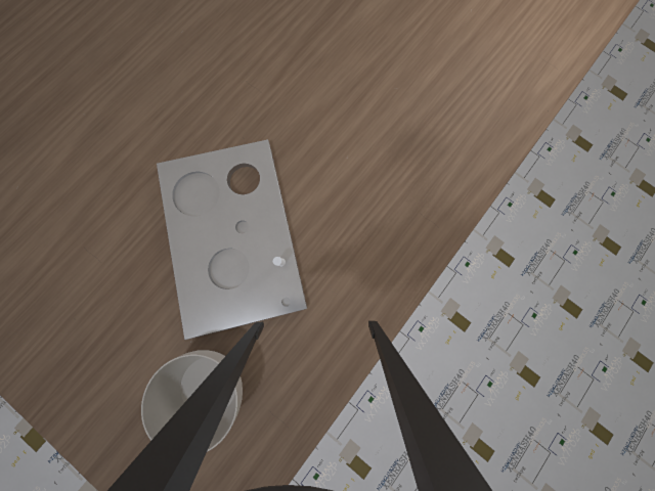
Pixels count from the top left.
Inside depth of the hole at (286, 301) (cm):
0.3 centimeters
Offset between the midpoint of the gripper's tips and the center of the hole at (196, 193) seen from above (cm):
18.4 centimeters
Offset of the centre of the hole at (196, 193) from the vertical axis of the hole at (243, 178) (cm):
5.4 centimeters
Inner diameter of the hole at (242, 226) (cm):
1.5 centimeters
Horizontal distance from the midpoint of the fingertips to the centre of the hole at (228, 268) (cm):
10.4 centimeters
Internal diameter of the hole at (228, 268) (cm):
4.4 centimeters
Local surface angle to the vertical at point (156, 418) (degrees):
8°
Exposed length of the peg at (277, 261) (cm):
2.2 centimeters
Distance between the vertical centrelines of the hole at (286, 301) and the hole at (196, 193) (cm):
15.5 centimeters
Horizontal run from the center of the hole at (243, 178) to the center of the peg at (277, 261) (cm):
10.4 centimeters
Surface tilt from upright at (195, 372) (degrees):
90°
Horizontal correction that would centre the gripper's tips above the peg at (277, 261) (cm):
6.3 centimeters
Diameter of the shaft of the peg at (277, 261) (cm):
0.9 centimeters
